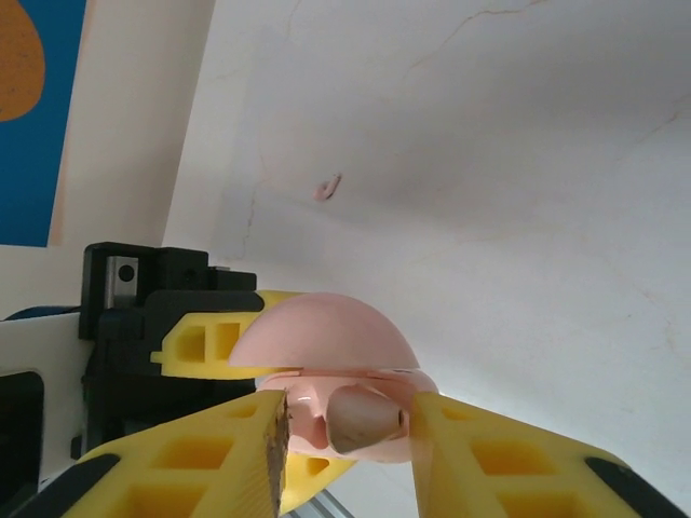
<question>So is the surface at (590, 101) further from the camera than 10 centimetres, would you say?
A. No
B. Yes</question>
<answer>B</answer>
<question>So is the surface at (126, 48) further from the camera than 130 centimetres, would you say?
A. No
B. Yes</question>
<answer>A</answer>
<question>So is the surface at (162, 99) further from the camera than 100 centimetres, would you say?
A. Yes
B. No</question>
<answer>B</answer>
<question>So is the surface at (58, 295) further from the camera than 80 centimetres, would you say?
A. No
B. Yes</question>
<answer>A</answer>
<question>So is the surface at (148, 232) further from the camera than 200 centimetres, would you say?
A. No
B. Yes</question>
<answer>A</answer>
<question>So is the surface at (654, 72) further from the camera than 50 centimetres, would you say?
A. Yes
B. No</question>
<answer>B</answer>
